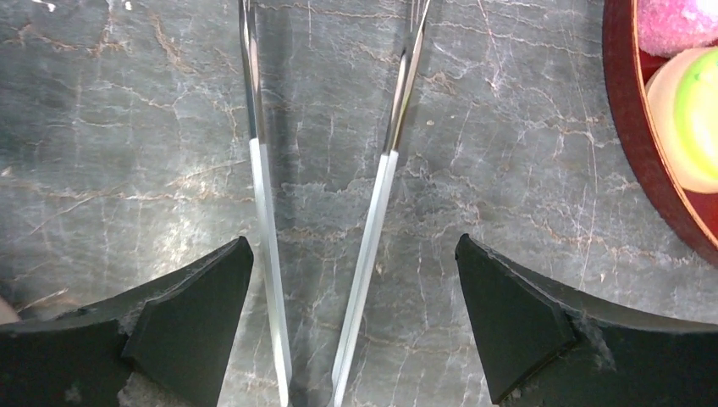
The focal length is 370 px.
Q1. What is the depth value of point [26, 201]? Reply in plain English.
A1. Point [26, 201] appears at a camera distance of 15.8 centimetres.

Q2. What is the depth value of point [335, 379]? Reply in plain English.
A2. Point [335, 379] appears at a camera distance of 17.3 centimetres.

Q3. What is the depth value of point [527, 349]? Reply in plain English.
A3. Point [527, 349] appears at a camera distance of 8.9 centimetres.

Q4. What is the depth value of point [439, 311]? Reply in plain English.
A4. Point [439, 311] appears at a camera distance of 17.9 centimetres.

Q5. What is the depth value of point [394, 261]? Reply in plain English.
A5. Point [394, 261] appears at a camera distance of 17.7 centimetres.

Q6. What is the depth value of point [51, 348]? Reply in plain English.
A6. Point [51, 348] appears at a camera distance of 5.3 centimetres.

